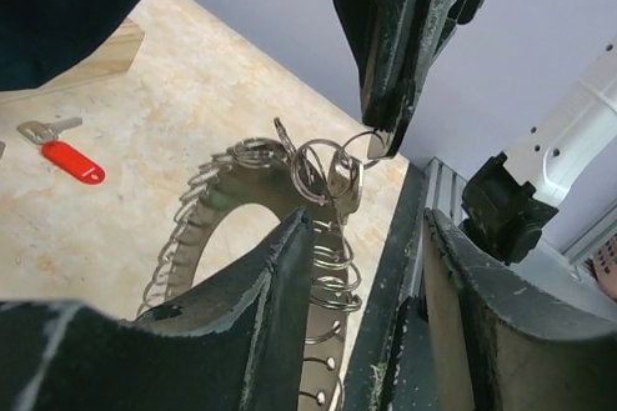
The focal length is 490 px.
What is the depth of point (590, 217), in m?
0.83
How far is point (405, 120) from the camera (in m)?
0.15
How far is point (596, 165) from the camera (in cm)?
79.7
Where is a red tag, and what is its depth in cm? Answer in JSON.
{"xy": [60, 153], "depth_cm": 36.2}
